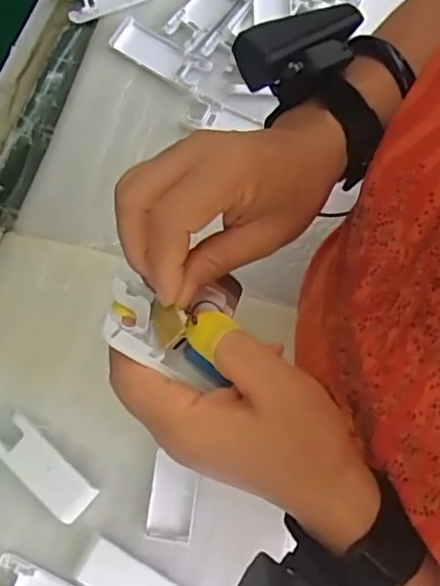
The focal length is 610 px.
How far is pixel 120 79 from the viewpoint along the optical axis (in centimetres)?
61.5

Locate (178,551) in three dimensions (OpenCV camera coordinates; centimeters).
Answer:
(-3.6, 21.9, 53.2)

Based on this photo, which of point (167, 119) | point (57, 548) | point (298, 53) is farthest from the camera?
point (167, 119)

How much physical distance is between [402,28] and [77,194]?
1.114 feet

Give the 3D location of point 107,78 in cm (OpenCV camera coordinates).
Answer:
(-11.7, -22.3, 61.4)

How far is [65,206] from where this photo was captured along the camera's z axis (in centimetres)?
58.5

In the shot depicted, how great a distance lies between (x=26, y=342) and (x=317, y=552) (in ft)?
1.198

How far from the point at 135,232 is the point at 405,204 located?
128 mm

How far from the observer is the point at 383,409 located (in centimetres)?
27.4

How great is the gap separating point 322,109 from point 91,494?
1.252 feet

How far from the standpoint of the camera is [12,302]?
571 millimetres

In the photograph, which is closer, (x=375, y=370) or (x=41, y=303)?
(x=375, y=370)

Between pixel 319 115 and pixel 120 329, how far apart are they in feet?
0.512

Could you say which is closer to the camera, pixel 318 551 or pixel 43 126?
pixel 318 551

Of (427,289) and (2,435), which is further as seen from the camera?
(2,435)

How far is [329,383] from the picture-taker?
1.055ft

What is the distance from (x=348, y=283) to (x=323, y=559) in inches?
5.20

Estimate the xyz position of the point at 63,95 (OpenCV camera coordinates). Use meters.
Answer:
(-0.164, -0.207, 0.617)

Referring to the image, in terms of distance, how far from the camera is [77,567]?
0.525 m

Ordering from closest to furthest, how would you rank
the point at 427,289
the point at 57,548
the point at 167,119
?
the point at 427,289
the point at 57,548
the point at 167,119

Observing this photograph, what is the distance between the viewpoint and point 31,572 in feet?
1.734

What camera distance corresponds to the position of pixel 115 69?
61.4 cm

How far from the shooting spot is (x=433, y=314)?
0.850 feet
